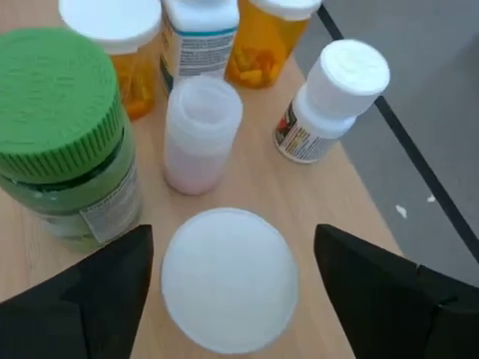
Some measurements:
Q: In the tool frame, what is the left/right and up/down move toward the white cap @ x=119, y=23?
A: 0.048 m left and 0.071 m up
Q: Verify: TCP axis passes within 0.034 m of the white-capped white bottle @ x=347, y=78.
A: no
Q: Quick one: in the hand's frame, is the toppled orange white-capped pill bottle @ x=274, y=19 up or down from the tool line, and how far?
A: 0.077 m up
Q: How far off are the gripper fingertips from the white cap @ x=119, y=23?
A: 0.108 m
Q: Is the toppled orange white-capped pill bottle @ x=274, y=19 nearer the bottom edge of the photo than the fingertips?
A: no
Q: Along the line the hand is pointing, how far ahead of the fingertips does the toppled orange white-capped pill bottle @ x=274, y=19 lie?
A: 0.100 m
